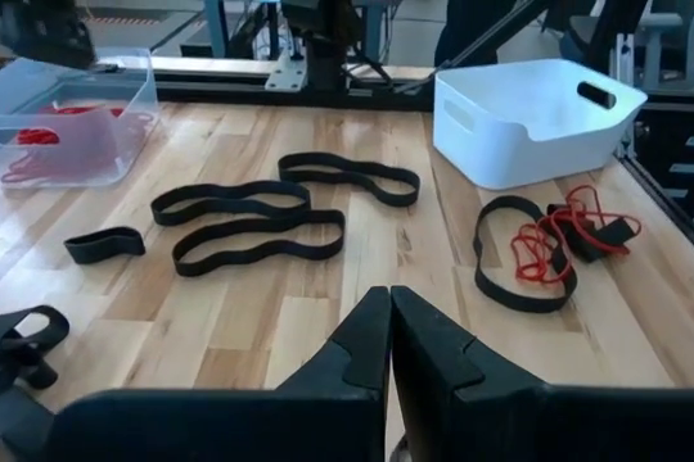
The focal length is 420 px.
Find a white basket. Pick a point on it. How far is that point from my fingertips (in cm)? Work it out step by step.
Where the fingertips would meet: pixel (393, 306), depth ≈ 11.0 cm
White basket: pixel (524, 134), depth ≈ 38.4 cm
Forward = object depth − fingertip depth = 38.4 − 11.0 = 27.4 cm
Right of the fingertips ≈ 14.7 cm
Down from the fingertips ≈ -11.2 cm
Total distance = √(forward² + right² + down²) = √(27.4² + 14.7² + (-11.2)²) = 33.0 cm
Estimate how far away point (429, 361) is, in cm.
6.8
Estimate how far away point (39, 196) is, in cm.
40.2
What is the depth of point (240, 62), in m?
0.694
